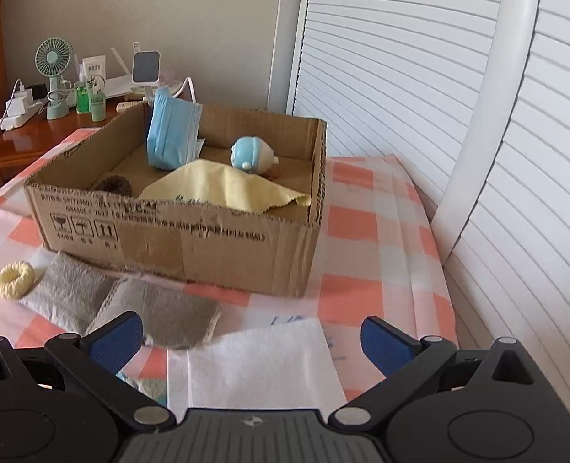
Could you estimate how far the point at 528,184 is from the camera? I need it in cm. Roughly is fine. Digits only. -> 27
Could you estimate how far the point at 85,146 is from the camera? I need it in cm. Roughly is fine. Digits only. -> 31
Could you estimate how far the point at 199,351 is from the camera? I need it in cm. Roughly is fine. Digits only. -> 22
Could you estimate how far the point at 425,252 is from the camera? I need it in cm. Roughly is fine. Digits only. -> 35
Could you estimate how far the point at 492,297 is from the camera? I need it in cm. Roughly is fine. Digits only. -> 32
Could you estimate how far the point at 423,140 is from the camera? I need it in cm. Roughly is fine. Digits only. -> 47
